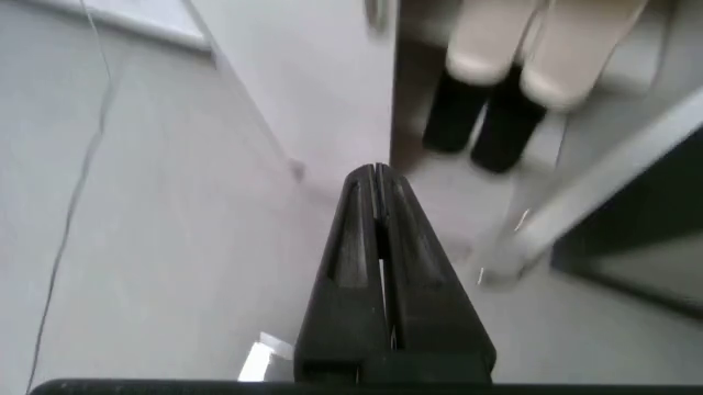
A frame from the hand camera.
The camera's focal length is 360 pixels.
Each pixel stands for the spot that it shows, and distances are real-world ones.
distance from the spot at pixel 226,176 to the spot at pixel 32,125 is roughly 70.0 centimeters
The z-distance from the camera to the spot at pixel 422,102 is 63.4 centimeters.
The distance between the lens and the spot at pixel 152,131 is 100.2 centimeters.
